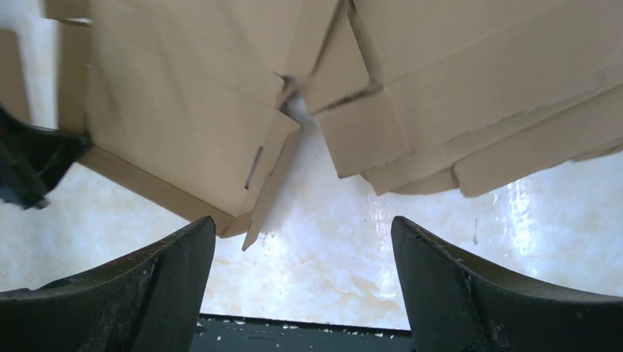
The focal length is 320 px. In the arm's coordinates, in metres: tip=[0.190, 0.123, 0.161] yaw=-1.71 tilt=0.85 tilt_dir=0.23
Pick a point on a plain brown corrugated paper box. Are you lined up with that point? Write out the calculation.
Plain brown corrugated paper box: at (195, 138)
Spot straight below the gripper: (368, 187)
Error right in the image ≈ -0.174 m
Error up in the image ≈ 0.043 m
Image right, in the arm's axes = (cos(yaw), sin(yaw)) = (cos(-1.71), sin(-1.71)) = (-0.139, -0.990)
Image up, in the arm's axes = (-sin(yaw), cos(yaw)) = (0.990, -0.139)
Move = error right × image right + error up × image up = -0.174 × (-0.139, -0.990) + 0.043 × (0.990, -0.139) = (0.067, 0.166) m
Goal = tip + move = (0.190, 0.123) + (0.067, 0.166) = (0.257, 0.289) m
Length of the move = √(0.067² + 0.166²) = 0.179 m
Lined up (within 0.02 m)? 0.179 ≥ 0.02, so no
